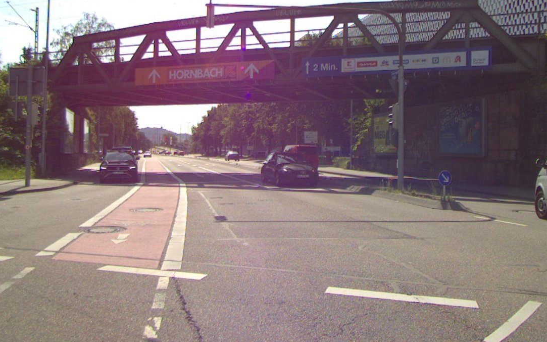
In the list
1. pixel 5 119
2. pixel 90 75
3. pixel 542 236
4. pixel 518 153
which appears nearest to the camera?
pixel 542 236

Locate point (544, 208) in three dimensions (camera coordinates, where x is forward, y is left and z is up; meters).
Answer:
(12.18, -6.44, -0.85)

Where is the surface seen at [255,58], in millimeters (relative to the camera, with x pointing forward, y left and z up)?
(26706, 962, 5893)

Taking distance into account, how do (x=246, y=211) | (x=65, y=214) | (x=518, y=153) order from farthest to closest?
1. (x=518, y=153)
2. (x=246, y=211)
3. (x=65, y=214)

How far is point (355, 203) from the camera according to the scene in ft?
46.8

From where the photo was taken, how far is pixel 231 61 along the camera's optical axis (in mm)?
27306

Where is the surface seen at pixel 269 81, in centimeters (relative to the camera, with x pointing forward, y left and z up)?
(2699, 20, 474)

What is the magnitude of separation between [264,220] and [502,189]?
12686 millimetres

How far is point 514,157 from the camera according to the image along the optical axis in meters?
23.0

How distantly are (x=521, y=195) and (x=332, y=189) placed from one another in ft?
22.1

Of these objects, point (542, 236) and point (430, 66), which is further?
point (430, 66)

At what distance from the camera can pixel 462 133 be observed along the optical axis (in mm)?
26178

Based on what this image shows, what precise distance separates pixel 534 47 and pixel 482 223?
15.0 metres

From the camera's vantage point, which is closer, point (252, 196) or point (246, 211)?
point (246, 211)

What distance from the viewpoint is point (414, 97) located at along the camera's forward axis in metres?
33.1

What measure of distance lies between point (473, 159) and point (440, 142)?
270cm

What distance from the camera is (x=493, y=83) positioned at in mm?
26309

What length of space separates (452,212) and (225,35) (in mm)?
18767

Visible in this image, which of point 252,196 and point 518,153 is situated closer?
point 252,196

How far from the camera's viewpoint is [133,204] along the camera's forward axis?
13.3m

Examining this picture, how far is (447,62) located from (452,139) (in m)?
5.07

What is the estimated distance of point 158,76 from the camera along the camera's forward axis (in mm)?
28828

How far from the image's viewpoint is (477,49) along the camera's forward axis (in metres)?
22.9
